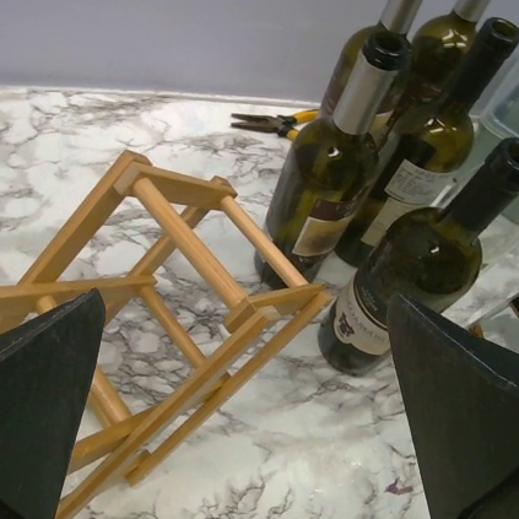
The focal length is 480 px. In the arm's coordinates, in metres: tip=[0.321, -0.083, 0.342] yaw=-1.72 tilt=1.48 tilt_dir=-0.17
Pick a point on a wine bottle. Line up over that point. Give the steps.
Wine bottle: at (427, 258)
Going straight down, the gripper lands at: (182, 478)
Gap right in the picture ≈ 0.144 m
Gap up in the picture ≈ 0.111 m
Picture right, in the arm's axes = (cos(yaw), sin(yaw)) = (cos(-1.72), sin(-1.72)) = (-0.149, -0.989)
Picture up, in the arm's axes = (-sin(yaw), cos(yaw)) = (0.989, -0.149)
Move = gap right · picture right + gap up · picture up = 0.144 · (-0.149, -0.989) + 0.111 · (0.989, -0.149) = (0.088, -0.159) m
Target = tip + move = (0.321, -0.083) + (0.088, -0.159) = (0.409, -0.242) m
Distance to move = √(0.088² + (-0.159)²) = 0.182 m
Lined up already (within 0.02 m)? 0.182 ≥ 0.02, so no
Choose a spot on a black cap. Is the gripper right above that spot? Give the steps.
Black cap: at (387, 49)
Going straight down, the gripper lands at: (182, 478)
Gap right in the picture ≈ 0.091 m
Gap up in the picture ≈ 0.204 m
Picture right, in the arm's axes = (cos(yaw), sin(yaw)) = (cos(-1.72), sin(-1.72)) = (-0.149, -0.989)
Picture up, in the arm's axes = (-sin(yaw), cos(yaw)) = (0.989, -0.149)
Move = gap right · picture right + gap up · picture up = 0.091 · (-0.149, -0.989) + 0.204 · (0.989, -0.149) = (0.188, -0.120) m
Target = tip + move = (0.321, -0.083) + (0.188, -0.120) = (0.509, -0.203) m
Distance to move = √(0.188² + (-0.120)²) = 0.223 m
Lined up (within 0.02 m)? 0.223 ≥ 0.02, so no
